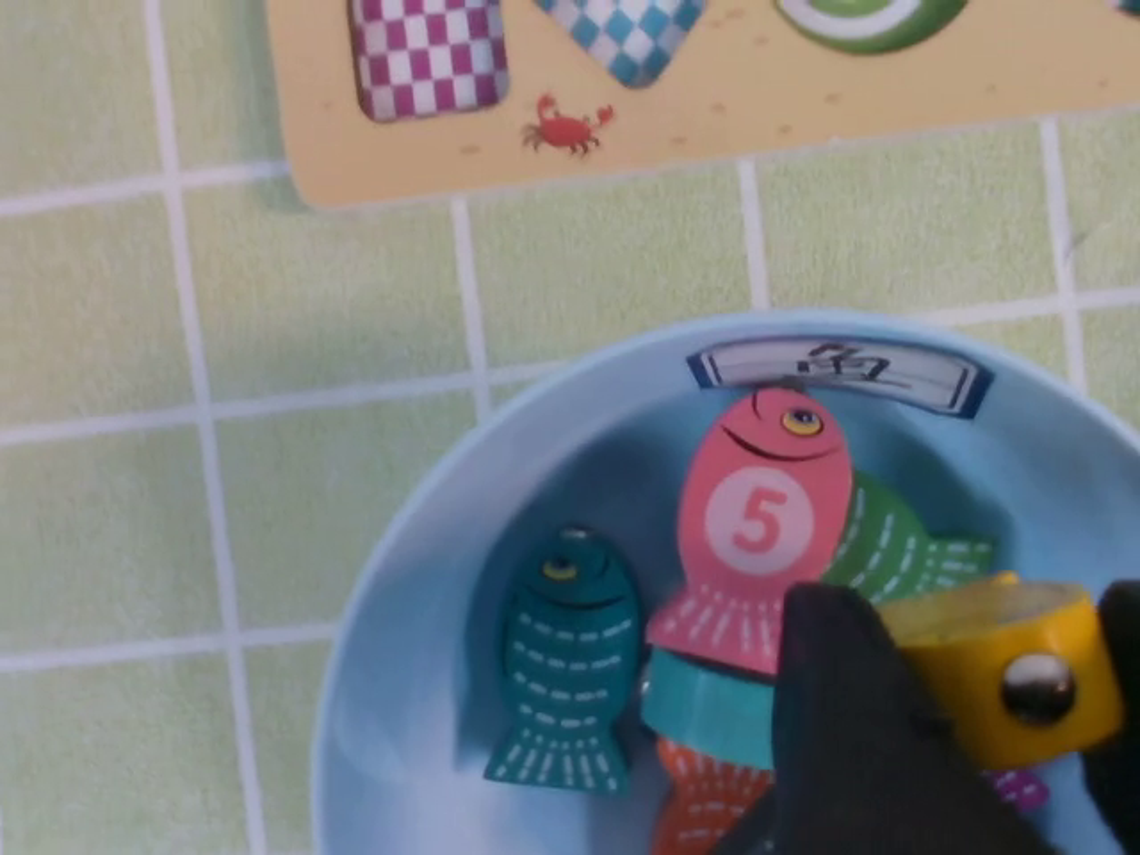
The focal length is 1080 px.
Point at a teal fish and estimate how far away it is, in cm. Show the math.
Position in the image: (567, 659)
Endpoints: (555, 788), (584, 529)
Size in pixels = √((584 - 555)² + (788 - 529)²) = 261 px
True size ≈ 4.0 cm
Depth = focal length × true size / size in pixels = 1080 × 4.0 / 261 = 16.6 cm
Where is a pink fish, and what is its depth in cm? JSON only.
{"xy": [757, 528], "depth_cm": 15.2}
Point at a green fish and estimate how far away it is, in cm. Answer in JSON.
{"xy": [900, 542], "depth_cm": 16.2}
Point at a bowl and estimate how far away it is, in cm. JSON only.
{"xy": [430, 590], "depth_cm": 15.5}
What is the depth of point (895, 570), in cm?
16.1
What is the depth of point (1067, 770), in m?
0.165
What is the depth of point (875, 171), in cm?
17.6
